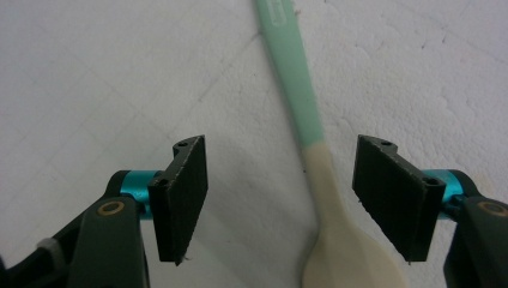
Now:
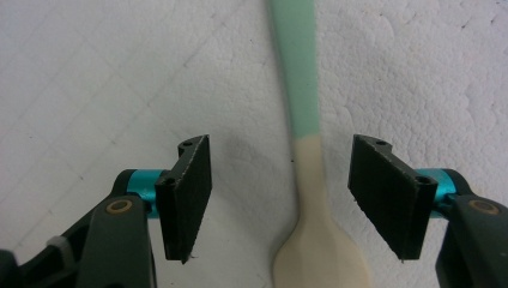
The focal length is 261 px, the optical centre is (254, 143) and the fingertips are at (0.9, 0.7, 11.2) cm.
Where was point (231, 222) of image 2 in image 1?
[253, 241]
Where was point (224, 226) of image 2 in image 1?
[247, 247]
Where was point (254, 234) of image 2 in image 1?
[278, 252]
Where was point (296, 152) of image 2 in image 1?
[307, 162]
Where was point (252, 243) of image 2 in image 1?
[277, 262]
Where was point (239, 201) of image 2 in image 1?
[258, 217]
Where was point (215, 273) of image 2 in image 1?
out of view
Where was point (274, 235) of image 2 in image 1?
[299, 248]
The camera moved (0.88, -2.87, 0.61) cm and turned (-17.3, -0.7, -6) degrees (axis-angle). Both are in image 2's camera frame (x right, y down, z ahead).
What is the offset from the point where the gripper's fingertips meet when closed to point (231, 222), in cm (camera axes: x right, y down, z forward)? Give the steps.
Match in image 1: (253, 241)
Lens distortion: small
Without the rotation = (253, 241) rotated by (17.3, 0.7, 6) degrees = (251, 158)
Disparity in y = 158 - 222 = -64 px
Pixels from centre = 158 - 143 = 15 px
Depth = (focal length * move down - pixels from centre * move ahead) / disparity = (261 * (-2.87) - 15 * 0.61) / (-64) = (-749.07 - 9.15) / (-64) = -758.22 / (-64) = 11.8 cm
Right of the camera = (x - centre x) * depth / focal length = (231 - 254) * 11.8 / 261 = -1.0 cm
Down from the camera = (y - centre y) * depth / focal length = (222 - 143) * 11.8 / 261 = 3.6 cm
Offset = (right, down, depth) - fingertips = (-1.0, 3.6, 11.8) - (0.9, 0.7, 11.2) = (-1.9, 2.9, 0.6) cm
Would the fingertips close on that exact spot? no
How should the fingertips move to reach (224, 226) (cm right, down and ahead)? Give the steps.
Match in image 1: (247, 247)
Lens distortion: small
Without the rotation = (247, 247) rotated by (17.3, 0.7, 6) degrees = (244, 162)
Disparity in y = 162 - 226 = -64 px
Pixels from centre = 162 - 143 = 19 px
Depth = (focal length * move down - pixels from centre * move ahead) / disparity = (261 * (-2.87) - 19 * 0.61) / (-64) = (-749.07 - 11.59) / (-64) = -760.66 / (-64) = 11.9 cm
Right of the camera = (x - centre x) * depth / focal length = (224 - 254) * 11.9 / 261 = -1.4 cm
Down from the camera = (y - centre y) * depth / focal length = (226 - 143) * 11.9 / 261 = 3.8 cm
Offset = (right, down, depth) - fingertips = (-1.4, 3.8, 11.9) - (0.9, 0.7, 11.2) = (-2.3, 3.1, 0.7) cm
Would the fingertips close on that exact spot? no
